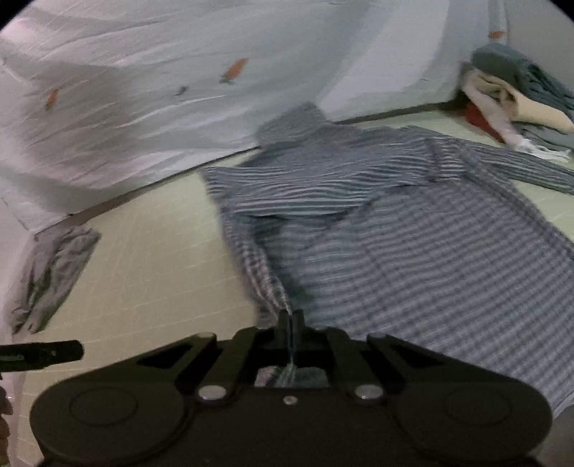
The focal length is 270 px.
**Question:** What depth would a depth sensor at the camera report for the blue-and-white checked cotton shirt at x=413, y=252 (cm)?
**Answer:** 28.0 cm

**Question:** distance from camera to the point at x=88, y=220 (cm)?
**Answer:** 57.7 cm

**Question:** Tell which is farther away: the point at x=423, y=233 or the point at x=459, y=107.
**Answer:** the point at x=459, y=107

**Question:** From the camera, how far is the point at x=71, y=329 (cm)?
**Answer:** 34.5 cm

**Question:** Where along the depth axis is the point at x=402, y=320, counting from the camera (cm)?
**Answer:** 22.9 cm

**Question:** I'd like the distance from the camera to the point at x=496, y=225. I need it in cm.
**Answer:** 27.7 cm

